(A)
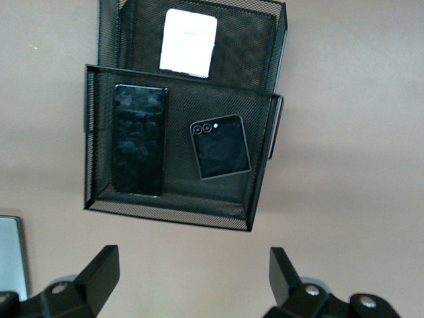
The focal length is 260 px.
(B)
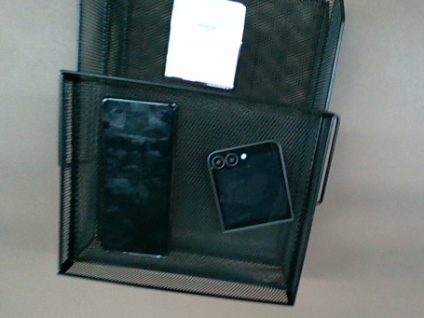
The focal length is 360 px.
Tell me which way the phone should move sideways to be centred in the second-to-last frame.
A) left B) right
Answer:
B)
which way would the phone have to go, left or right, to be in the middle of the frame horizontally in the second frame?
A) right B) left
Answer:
A)
